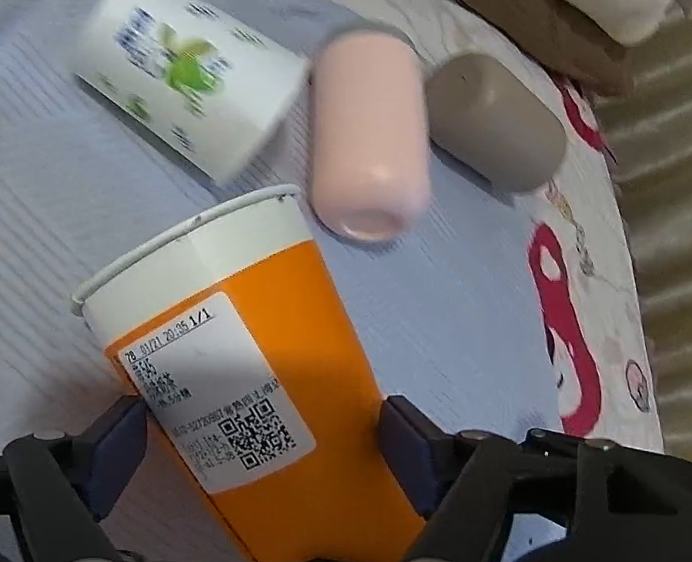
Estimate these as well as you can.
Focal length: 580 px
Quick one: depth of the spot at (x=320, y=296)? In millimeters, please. It's roughly 147 mm from the lens.
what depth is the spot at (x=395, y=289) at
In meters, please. Looks like 0.322 m.
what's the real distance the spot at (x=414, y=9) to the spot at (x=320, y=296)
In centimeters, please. ~44.3 cm
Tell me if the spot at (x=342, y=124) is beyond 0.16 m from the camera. Yep
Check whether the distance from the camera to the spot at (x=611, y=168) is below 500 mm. Nope
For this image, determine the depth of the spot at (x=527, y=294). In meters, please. Maybe 0.455 m.
